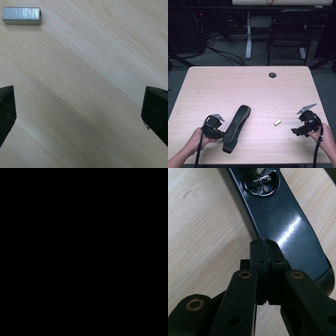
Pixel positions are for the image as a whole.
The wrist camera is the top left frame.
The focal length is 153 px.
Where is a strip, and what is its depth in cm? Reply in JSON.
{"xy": [22, 16], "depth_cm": 13.6}
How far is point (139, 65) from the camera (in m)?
0.139
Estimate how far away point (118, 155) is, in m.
0.127
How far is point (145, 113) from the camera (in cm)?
9.2
